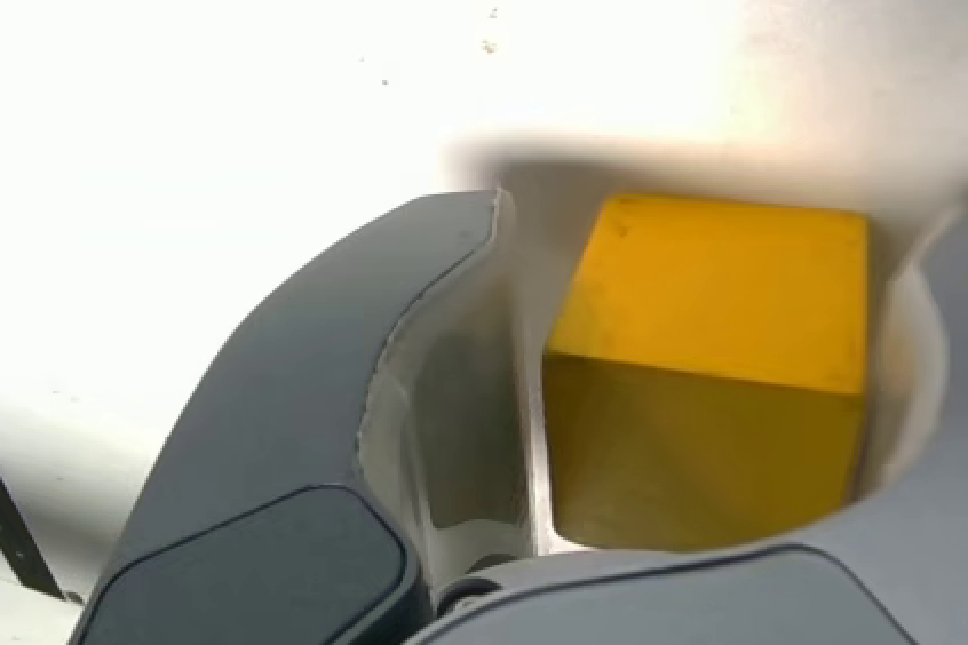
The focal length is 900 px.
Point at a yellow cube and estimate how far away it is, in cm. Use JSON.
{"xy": [705, 351], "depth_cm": 11.1}
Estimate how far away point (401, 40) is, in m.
0.141
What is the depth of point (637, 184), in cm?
14.3
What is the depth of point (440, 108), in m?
0.146
